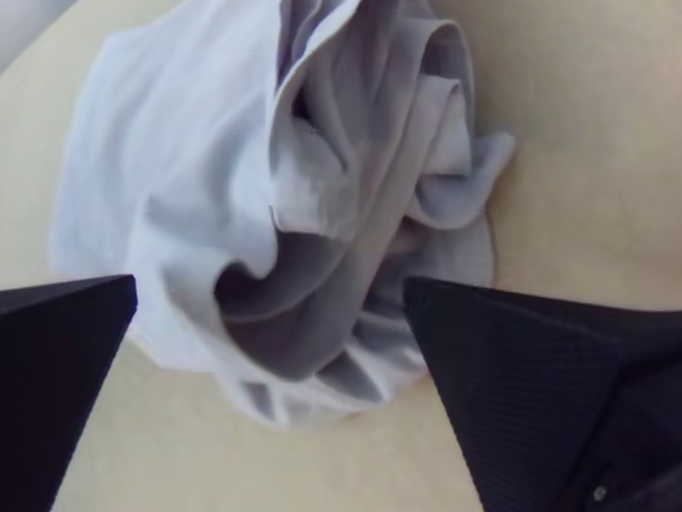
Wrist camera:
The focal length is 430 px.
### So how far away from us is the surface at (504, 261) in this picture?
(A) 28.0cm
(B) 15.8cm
B

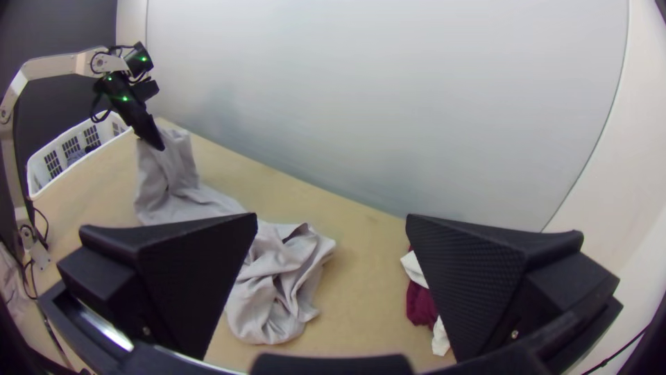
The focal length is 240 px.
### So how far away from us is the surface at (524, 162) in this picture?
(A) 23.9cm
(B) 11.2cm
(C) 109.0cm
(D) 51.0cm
D

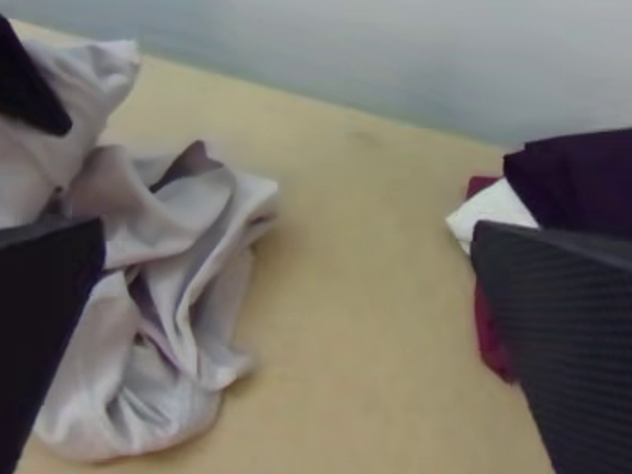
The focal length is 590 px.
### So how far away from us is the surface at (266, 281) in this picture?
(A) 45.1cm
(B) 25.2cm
A

